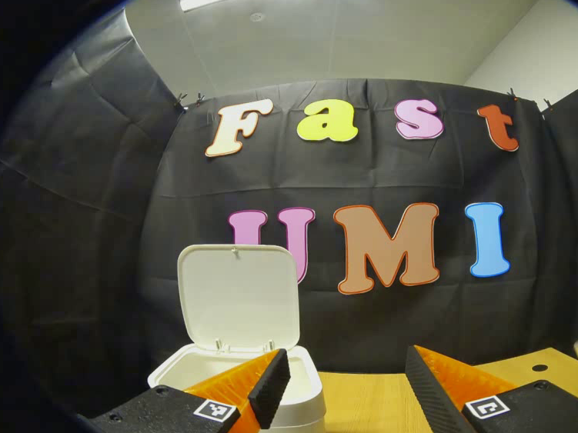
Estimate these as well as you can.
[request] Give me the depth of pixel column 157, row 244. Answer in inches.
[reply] 34.9 in
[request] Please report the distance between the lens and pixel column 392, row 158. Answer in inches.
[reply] 30.5 in
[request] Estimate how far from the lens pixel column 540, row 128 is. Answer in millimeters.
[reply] 530 mm
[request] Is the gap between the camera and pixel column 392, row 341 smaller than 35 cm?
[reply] no
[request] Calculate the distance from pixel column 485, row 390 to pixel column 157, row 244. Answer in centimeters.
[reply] 104.2 cm
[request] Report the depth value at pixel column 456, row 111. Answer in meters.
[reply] 0.713 m
